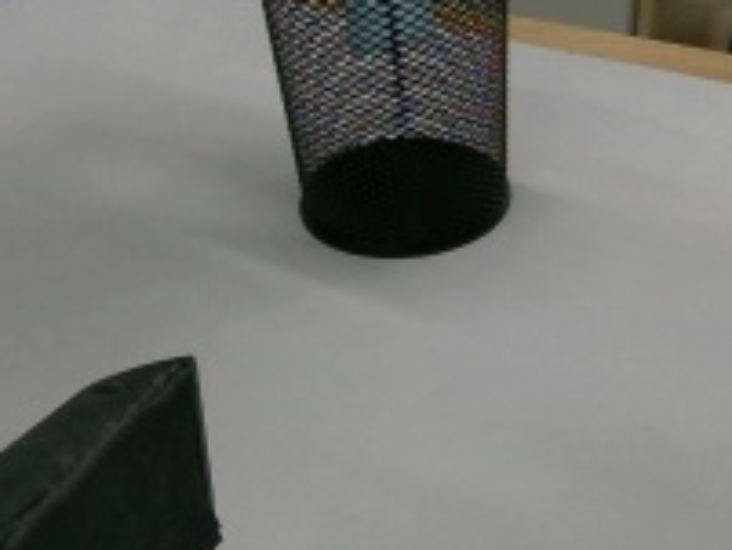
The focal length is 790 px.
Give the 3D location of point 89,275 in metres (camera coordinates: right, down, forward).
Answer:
(-0.097, 0.001, 0.303)

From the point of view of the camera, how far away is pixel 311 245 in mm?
303

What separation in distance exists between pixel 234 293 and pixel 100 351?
4.7cm

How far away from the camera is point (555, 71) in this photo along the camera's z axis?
0.415 meters

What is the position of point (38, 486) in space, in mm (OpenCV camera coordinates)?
(-27, 18, 69)

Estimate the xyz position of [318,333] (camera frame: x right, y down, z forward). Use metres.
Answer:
(-0.014, 0.019, 0.260)

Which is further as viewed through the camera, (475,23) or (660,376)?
(475,23)

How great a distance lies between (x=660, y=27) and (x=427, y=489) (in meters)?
1.491

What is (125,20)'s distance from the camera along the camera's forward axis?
0.546 m

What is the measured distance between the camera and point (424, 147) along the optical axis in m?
0.268

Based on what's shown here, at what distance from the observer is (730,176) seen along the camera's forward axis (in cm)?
31.0

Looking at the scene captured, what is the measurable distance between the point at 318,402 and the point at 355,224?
79 millimetres

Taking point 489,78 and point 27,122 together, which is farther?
point 27,122

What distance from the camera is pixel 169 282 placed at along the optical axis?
293 mm

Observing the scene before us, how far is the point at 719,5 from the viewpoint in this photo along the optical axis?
1.371m

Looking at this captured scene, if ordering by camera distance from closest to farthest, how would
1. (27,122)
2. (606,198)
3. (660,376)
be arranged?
(660,376) → (606,198) → (27,122)

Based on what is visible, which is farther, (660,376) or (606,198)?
(606,198)

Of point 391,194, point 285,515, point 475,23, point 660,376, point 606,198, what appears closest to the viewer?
point 285,515

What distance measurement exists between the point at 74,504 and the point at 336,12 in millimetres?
197

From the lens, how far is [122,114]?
0.420 meters

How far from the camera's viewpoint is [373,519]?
19.6 cm

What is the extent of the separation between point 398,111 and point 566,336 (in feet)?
0.295

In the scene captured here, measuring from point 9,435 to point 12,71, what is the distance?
30.5cm
